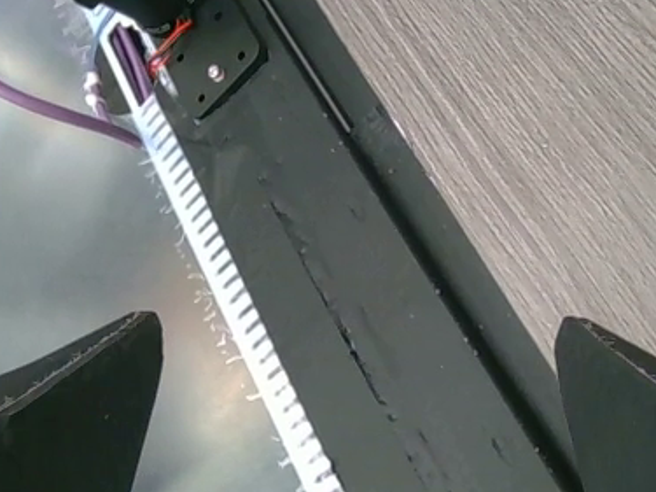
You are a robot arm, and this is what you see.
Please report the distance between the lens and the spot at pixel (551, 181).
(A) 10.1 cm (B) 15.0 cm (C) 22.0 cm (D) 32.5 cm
D
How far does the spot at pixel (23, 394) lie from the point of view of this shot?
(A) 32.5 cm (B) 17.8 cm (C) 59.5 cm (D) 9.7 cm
D
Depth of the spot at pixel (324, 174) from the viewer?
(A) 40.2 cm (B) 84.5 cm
A
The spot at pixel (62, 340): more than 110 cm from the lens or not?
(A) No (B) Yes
A
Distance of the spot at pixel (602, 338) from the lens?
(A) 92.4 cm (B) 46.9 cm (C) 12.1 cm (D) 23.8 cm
C
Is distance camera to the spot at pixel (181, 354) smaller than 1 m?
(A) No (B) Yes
B
